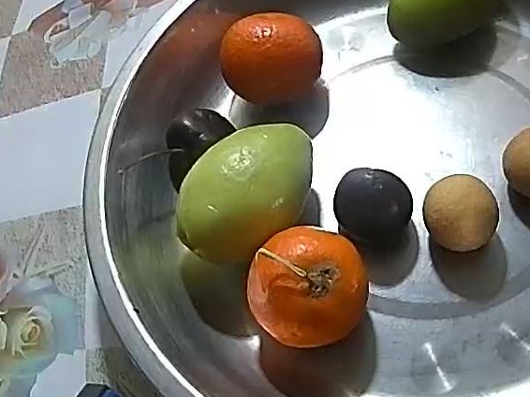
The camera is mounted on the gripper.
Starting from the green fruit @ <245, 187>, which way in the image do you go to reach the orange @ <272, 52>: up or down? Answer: up
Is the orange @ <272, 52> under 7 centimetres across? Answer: yes
